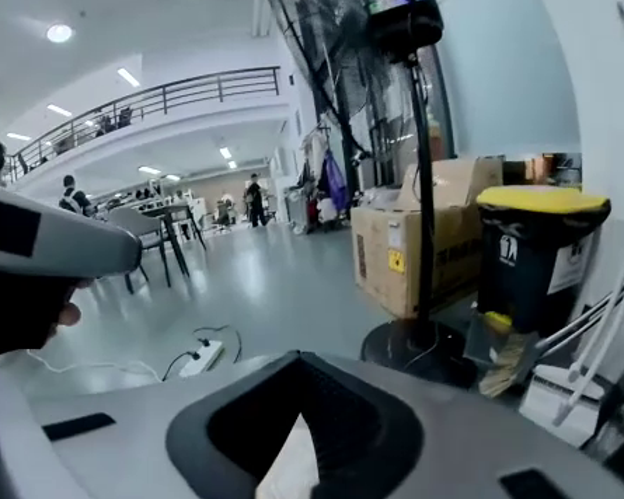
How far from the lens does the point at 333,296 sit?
1238mm

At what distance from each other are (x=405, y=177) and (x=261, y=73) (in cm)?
511.1

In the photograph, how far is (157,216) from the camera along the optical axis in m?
1.78

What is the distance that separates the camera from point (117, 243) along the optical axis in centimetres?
8.8

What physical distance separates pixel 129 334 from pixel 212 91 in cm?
525.1

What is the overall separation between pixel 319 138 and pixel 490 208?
8.623ft

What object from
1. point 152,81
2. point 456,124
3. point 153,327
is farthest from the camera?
point 152,81

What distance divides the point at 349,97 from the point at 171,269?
3187 mm

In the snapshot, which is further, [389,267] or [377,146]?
[377,146]

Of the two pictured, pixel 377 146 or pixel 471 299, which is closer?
pixel 471 299

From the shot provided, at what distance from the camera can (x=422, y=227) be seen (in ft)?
1.83

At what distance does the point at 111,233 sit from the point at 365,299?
46.25 inches

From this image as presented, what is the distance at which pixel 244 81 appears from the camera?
13.566ft

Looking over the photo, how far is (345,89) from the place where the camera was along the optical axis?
250.7 centimetres

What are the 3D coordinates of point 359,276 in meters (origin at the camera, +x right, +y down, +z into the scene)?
(0.286, 0.163, 1.248)

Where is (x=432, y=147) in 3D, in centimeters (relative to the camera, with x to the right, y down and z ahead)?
(74.9, -62.8, 115.0)

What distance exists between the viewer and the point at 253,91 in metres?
4.19

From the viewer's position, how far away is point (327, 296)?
1.25 metres

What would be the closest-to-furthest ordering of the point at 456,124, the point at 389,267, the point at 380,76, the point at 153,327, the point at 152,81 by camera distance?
the point at 389,267, the point at 153,327, the point at 456,124, the point at 380,76, the point at 152,81

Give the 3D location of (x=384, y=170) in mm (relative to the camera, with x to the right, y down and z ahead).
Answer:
(793, -859, 2172)

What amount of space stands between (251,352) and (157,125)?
5236 millimetres

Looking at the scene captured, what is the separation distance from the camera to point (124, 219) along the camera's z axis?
4.571 feet

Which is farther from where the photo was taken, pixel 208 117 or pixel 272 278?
pixel 208 117
